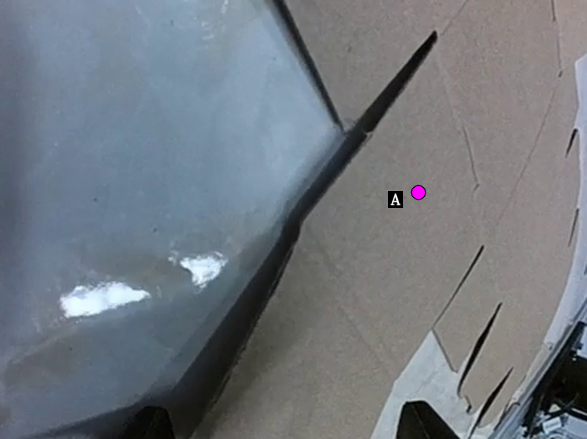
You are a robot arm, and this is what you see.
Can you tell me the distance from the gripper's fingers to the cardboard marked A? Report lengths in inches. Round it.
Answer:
3 inches
